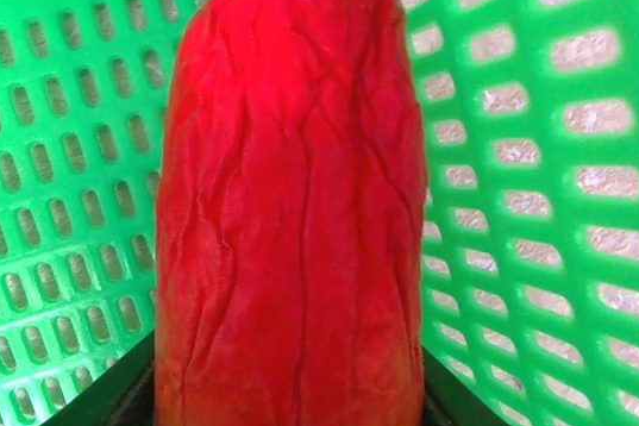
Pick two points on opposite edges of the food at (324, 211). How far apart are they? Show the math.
Real size ≈ 4.6 cm
Edge pixels: (157, 210), (421, 212)
Size in the image = √((421 − 157)² + (212 − 210)²) = 264 px
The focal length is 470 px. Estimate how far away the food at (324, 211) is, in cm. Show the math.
Distance = focal length × real size ÷ size in the image = 470 × 4.6 ÷ 264 = 8.2 cm
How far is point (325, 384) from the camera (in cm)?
7.2
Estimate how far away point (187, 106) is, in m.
0.080
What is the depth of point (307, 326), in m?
0.073
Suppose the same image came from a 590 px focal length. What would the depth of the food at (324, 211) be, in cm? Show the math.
Distance = focal length × real size ÷ size in the image = 590 × 4.6 ÷ 264 = 10.3 cm
